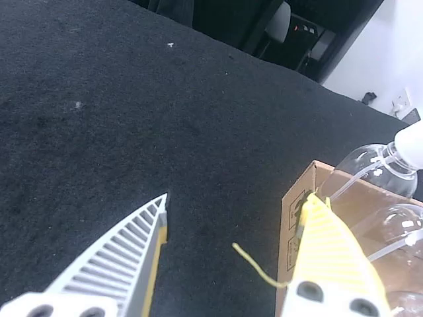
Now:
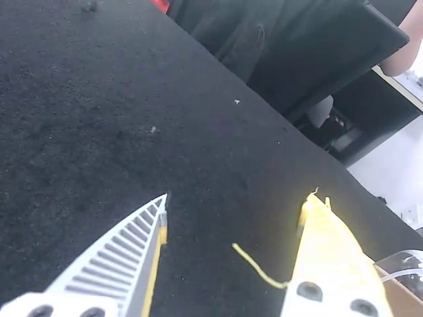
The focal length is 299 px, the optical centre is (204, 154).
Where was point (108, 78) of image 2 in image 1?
[13, 66]
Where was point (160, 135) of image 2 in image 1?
[89, 108]
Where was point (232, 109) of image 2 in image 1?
[167, 54]
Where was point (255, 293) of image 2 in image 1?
[225, 231]
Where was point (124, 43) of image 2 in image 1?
[24, 22]
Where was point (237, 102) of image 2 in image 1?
[171, 44]
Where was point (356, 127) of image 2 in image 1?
[327, 30]
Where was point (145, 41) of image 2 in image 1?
[48, 12]
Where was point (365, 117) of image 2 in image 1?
[333, 17]
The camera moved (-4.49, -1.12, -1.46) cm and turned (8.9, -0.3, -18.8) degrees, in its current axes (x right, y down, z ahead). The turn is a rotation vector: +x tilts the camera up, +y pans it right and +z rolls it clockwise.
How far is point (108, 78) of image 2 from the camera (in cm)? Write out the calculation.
In image 1: (13, 66)
Lens distortion: small
Without the rotation = (13, 66) rotated by (-8.9, 0.3, 18.8) degrees = (53, 61)
Disparity in x = 53 − 108 = -55 px
Pixels from centre = 53 − 204 = -151 px
Depth = (focal length × move right − pixels from centre × move ahead) / disparity = (299 × (-4.49) − (-151) × (-1.46)) / (-55) = (-1342.51 − 220.46) / (-55) = -1562.97 / (-55) = 28.4 cm
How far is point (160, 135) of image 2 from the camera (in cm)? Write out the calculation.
In image 1: (89, 108)
Lens distortion: small
Without the rotation = (89, 108) rotated by (-8.9, 0.3, 18.8) degrees = (106, 121)
Disparity in x = 106 − 160 = -54 px
Pixels from centre = 106 − 204 = -98 px
Depth = (focal length × move right − pixels from centre × move ahead) / disparity = (299 × (-4.49) − (-98) × (-1.46)) / (-54) = (-1342.51 − 143.08) / (-54) = -1485.59 / (-54) = 27.5 cm
